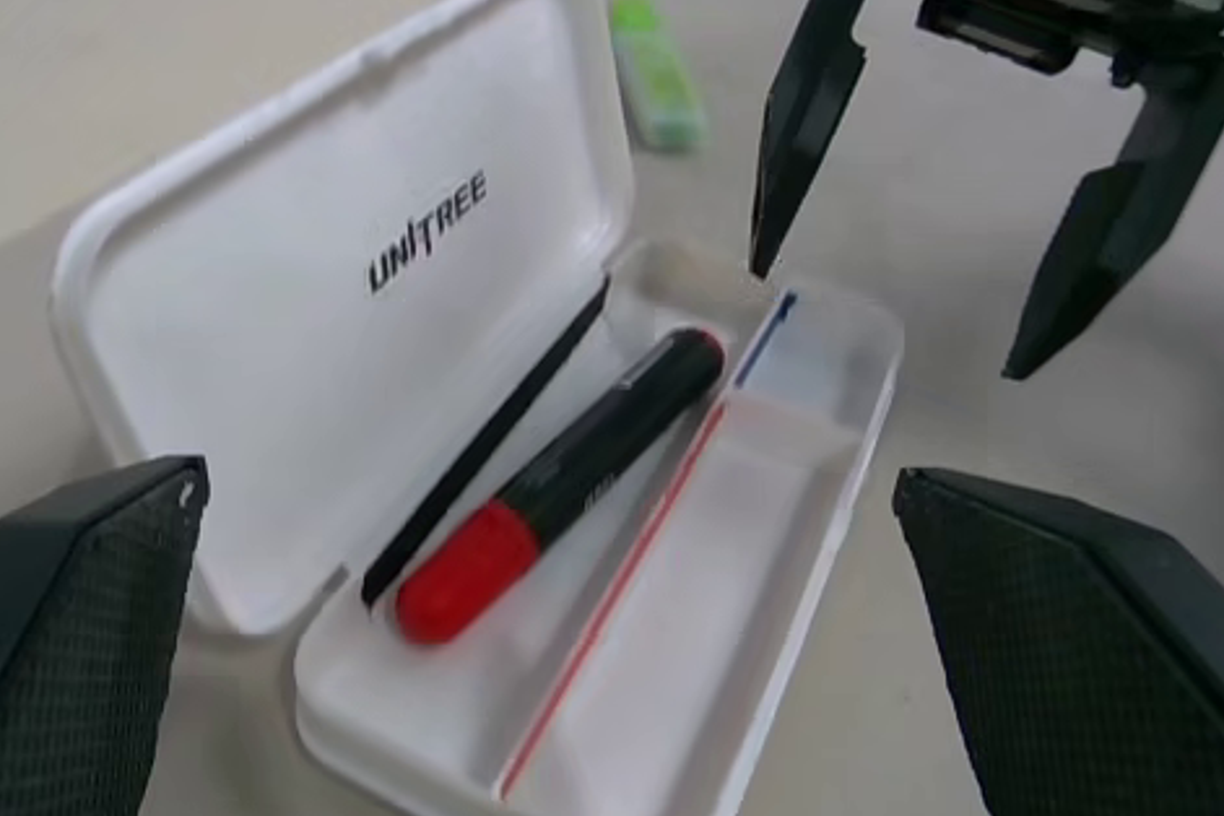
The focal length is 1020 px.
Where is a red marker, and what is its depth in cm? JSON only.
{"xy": [557, 484], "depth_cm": 19.2}
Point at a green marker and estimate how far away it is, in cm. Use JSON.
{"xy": [656, 66], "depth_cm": 36.3}
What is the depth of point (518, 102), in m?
0.217
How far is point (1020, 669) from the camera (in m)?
0.079
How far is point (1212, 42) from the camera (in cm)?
19.3
